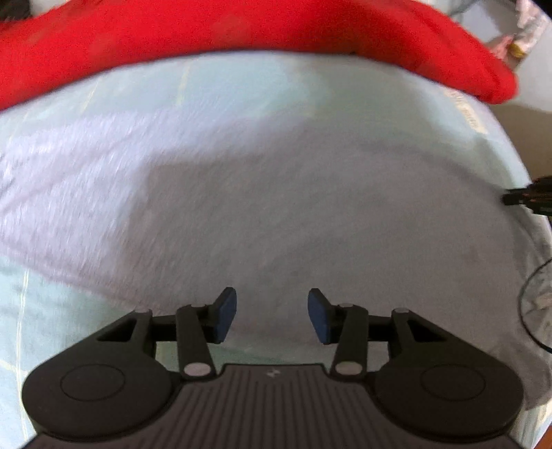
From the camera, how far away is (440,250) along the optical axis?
24.3 cm

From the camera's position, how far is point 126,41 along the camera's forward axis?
26.8 cm

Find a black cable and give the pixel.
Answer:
(521, 311)

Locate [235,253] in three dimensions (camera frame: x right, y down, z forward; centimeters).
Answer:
(-3.4, 1.7, 20.8)

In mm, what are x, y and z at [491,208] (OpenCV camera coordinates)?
(334, -39, 297)

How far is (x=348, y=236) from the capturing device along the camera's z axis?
0.23 meters

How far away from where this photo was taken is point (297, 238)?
8.71 inches

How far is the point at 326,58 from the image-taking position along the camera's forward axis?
37.2 centimetres

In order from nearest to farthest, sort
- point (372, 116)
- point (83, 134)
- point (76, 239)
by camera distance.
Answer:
point (76, 239) < point (83, 134) < point (372, 116)

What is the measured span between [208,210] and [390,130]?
263mm

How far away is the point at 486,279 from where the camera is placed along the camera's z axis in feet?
0.79

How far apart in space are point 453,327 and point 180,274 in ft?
0.87

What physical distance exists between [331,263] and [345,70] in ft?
1.11

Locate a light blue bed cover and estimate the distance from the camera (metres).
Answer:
[242,86], 0.302 metres

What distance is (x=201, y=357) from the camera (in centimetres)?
6.8

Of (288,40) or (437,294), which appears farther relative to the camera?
(288,40)

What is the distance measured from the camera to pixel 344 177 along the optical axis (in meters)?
0.26

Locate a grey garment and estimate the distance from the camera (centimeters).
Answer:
(276,214), 22.8 centimeters

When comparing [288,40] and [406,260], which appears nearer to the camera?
[406,260]

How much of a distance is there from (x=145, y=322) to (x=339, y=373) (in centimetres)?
7.6
